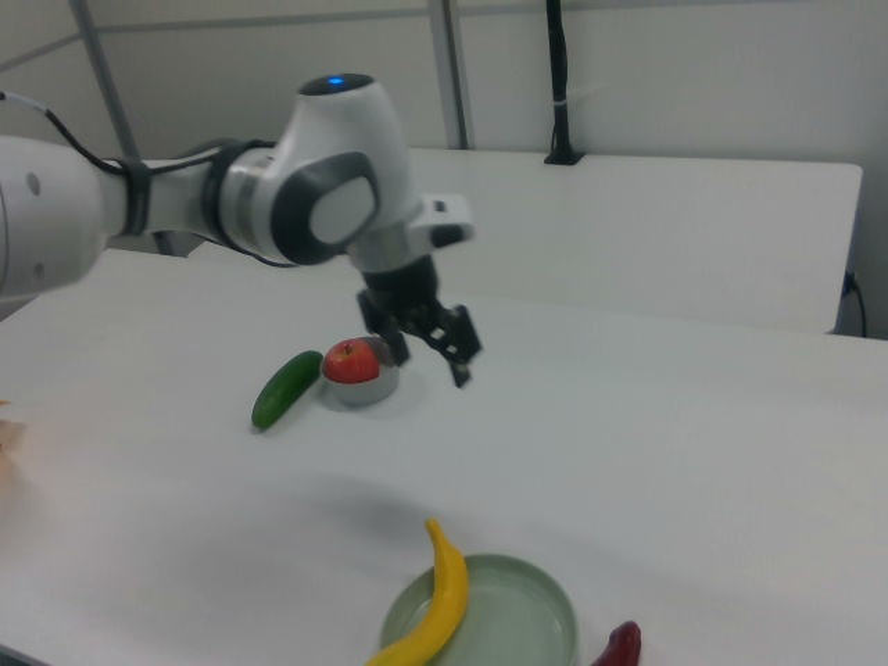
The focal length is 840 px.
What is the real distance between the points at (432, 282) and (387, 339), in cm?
11.7
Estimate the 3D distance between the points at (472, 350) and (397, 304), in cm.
9.3
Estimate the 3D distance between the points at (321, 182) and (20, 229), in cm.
24.6
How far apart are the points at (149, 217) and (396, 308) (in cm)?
25.2
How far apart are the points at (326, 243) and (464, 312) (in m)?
0.190
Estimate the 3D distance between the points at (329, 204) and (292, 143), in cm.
6.2
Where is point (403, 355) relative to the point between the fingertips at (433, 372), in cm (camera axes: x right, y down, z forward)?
-3.5, -1.8, 2.1
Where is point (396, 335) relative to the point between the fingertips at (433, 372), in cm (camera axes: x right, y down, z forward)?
-4.2, -4.2, 0.5
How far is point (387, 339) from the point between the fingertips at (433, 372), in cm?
6.4
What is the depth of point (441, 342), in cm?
87.8
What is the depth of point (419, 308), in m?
0.860
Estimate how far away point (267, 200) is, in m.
0.690
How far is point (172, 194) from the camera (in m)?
0.732
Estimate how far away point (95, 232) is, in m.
0.562
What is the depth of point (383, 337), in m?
0.942
